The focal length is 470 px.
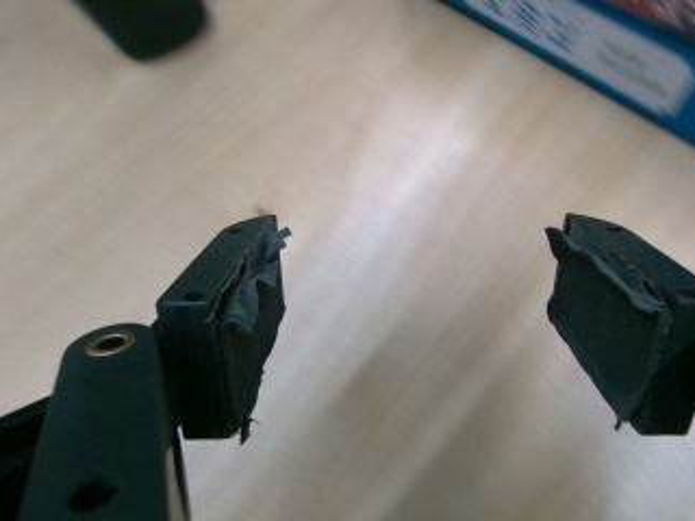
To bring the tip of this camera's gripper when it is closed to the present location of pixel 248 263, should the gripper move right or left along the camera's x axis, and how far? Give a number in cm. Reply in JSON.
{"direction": "left", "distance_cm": 3.8}

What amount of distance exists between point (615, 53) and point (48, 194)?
0.20 metres

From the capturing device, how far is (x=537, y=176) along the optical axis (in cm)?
14.2

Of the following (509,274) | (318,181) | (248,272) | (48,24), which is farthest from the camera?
(48,24)

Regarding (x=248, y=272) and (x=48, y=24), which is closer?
(x=248, y=272)

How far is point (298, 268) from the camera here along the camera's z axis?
145 millimetres

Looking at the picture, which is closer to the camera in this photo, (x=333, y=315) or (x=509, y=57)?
(x=333, y=315)

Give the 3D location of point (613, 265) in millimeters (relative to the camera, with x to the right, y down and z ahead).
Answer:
(47, 1, 80)

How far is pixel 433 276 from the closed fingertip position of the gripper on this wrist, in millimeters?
26

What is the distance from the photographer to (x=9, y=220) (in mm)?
174

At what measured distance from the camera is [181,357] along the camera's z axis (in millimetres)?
75

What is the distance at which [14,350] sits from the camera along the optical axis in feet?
0.50

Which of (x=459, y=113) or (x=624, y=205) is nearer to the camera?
(x=624, y=205)

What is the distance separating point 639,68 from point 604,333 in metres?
0.10

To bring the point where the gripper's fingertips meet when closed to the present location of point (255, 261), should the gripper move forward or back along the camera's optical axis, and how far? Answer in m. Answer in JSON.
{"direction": "back", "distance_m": 0.018}

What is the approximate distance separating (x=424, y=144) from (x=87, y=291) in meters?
0.12

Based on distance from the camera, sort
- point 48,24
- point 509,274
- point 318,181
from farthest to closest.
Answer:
point 48,24 → point 318,181 → point 509,274

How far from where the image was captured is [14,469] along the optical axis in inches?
2.60

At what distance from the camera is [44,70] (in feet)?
0.68

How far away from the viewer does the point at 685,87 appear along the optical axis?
12.5 cm

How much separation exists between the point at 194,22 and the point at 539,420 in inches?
7.44

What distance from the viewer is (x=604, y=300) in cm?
8.0

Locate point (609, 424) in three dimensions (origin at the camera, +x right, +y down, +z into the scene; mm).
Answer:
(65, 41, 111)

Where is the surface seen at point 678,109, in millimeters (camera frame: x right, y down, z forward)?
(99, -45, 131)

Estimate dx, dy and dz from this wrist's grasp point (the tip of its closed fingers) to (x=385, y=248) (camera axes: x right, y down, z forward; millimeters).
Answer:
(-8, -6, 32)

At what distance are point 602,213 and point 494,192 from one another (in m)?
0.03

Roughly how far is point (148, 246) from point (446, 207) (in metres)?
0.10
